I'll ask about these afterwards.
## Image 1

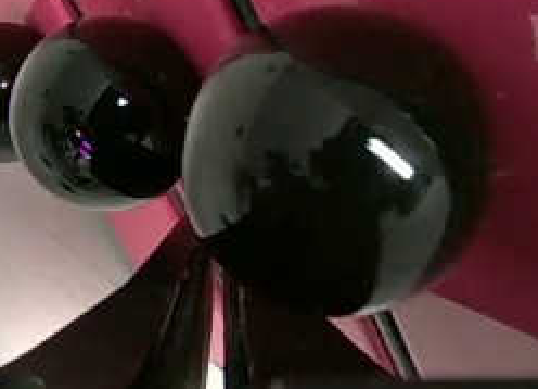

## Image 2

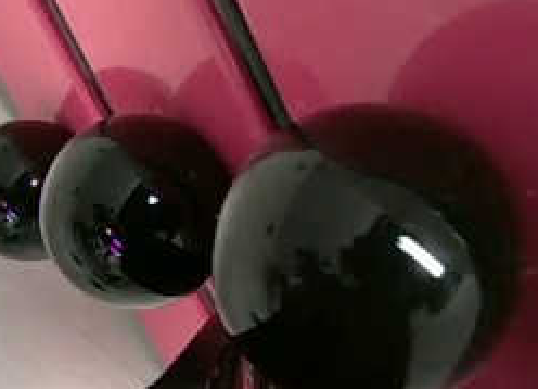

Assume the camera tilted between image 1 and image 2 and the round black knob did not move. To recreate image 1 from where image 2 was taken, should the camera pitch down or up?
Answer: down
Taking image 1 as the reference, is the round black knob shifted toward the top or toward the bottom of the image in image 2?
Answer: toward the bottom
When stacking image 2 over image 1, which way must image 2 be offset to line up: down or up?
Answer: up
